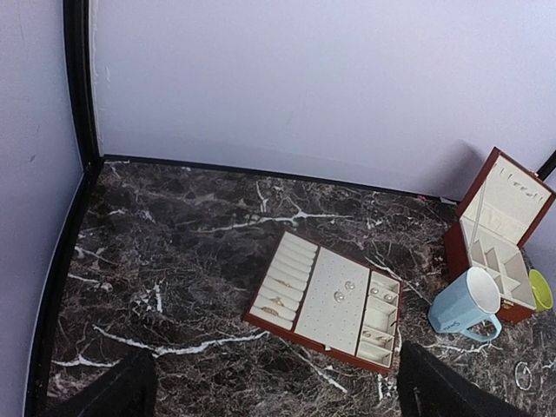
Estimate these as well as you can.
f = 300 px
After mirroring the image left-to-right, on which side of the gripper, right or left, would the blue mug sit?
Answer: left
If you faced the camera, which of your ears, right or left, would be farther from the blue mug?
Answer: right
